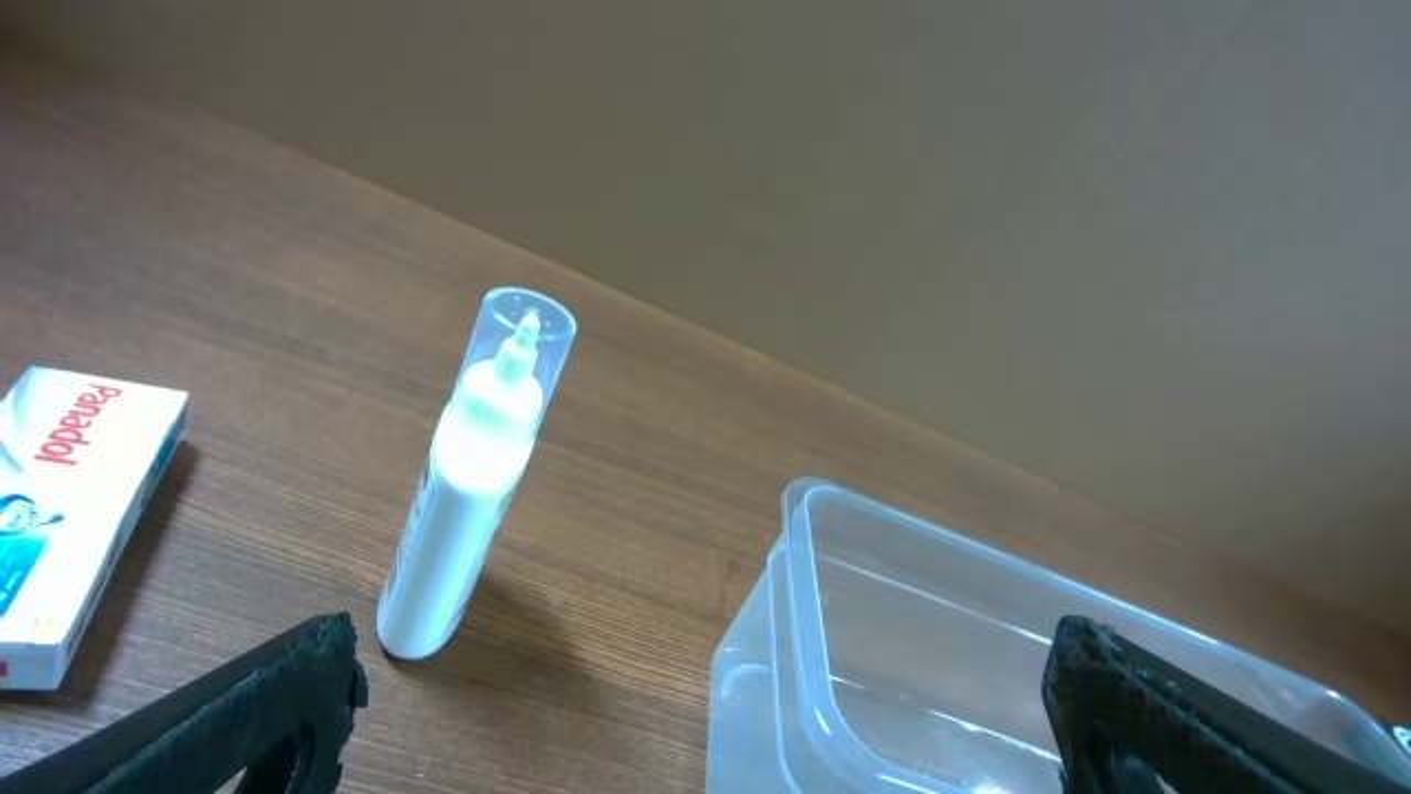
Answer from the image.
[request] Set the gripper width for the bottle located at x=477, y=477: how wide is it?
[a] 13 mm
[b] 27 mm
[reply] b
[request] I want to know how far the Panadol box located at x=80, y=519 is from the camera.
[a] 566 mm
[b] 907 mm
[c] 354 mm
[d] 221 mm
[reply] d
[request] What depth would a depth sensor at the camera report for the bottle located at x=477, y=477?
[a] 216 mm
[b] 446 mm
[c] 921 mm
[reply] a
